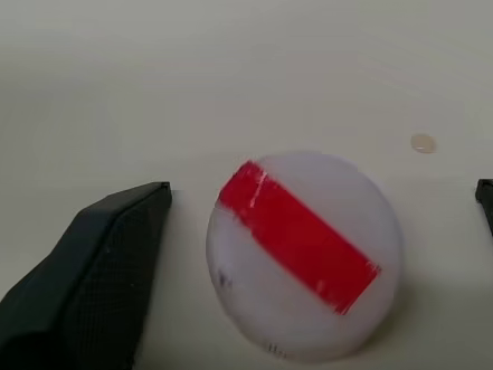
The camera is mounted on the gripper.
### What gripper opening do I need for the red-and-white cap? [centimetres] Return JSON.
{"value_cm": 3.8}

### what is distance of the red-and-white cap to the camera
[centimetres] Return JSON.
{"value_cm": 8.0}

